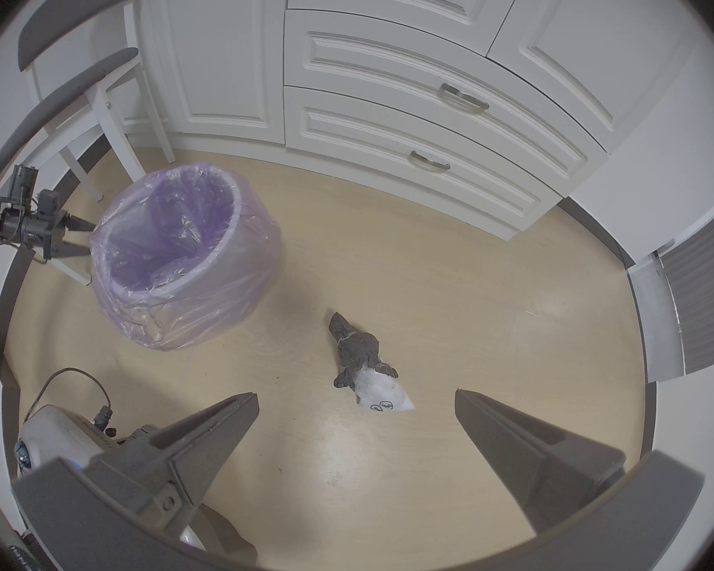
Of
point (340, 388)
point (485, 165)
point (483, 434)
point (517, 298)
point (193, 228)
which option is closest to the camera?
point (483, 434)

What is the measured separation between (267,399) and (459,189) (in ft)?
2.319

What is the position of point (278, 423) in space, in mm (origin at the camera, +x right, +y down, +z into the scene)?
(-150, 267, 360)

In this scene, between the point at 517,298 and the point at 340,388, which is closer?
the point at 340,388

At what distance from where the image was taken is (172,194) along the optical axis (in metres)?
0.275

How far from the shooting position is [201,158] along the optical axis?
1.917 ft

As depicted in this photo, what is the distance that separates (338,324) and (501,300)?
0.513 metres

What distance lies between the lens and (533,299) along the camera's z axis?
62.1 centimetres

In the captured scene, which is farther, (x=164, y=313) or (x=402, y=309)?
(x=402, y=309)

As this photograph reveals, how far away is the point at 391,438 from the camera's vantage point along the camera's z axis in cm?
38.7

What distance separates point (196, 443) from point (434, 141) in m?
0.617

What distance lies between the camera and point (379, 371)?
370 millimetres

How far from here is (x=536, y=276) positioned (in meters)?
0.667

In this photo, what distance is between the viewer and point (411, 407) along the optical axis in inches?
13.37

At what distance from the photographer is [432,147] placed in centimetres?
47.3

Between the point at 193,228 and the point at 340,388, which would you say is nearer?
the point at 193,228

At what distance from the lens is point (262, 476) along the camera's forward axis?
30.9 centimetres

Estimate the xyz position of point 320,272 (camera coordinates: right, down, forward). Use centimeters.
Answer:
(-8.4, -2.9, 50.2)

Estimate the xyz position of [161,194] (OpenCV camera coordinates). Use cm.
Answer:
(-32.2, -15.1, 26.2)

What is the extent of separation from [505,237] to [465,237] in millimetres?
178

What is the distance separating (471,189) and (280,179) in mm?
560

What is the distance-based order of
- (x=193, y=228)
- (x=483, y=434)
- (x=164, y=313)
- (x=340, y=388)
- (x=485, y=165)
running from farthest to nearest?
(x=485, y=165) > (x=340, y=388) > (x=193, y=228) > (x=164, y=313) > (x=483, y=434)

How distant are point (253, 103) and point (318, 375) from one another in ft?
2.257
